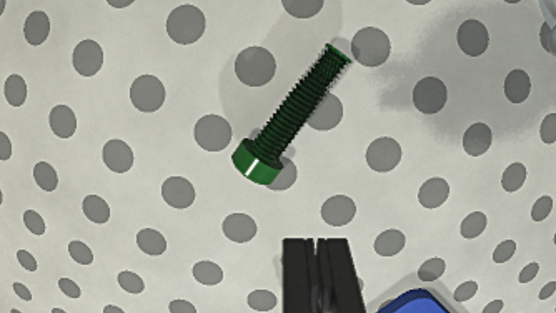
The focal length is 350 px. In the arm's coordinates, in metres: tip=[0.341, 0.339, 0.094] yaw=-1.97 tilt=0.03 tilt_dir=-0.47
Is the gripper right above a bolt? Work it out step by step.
Bolt: at (288, 120)
Where the gripper would land: (297, 134)
Error right in the picture ≈ -0.006 m
Error up in the picture ≈ 0.015 m
Picture right, in the arm's axes = (cos(yaw), sin(yaw)) = (cos(-1.97), sin(-1.97)) = (-0.389, -0.921)
Picture up, in the arm's axes = (-sin(yaw), cos(yaw)) = (0.921, -0.389)
Move = error right · picture right + error up · picture up = -0.006 · (-0.389, -0.921) + 0.015 · (0.921, -0.389) = (0.016, 0.000) m
Target = tip + move = (0.341, 0.339) + (0.016, 0.000) = (0.357, 0.339) m
Length of the move = √(0.016² + 0.000²) = 0.016 m
Lined up (within 0.02 m)? 0.016 < 0.02, so yes
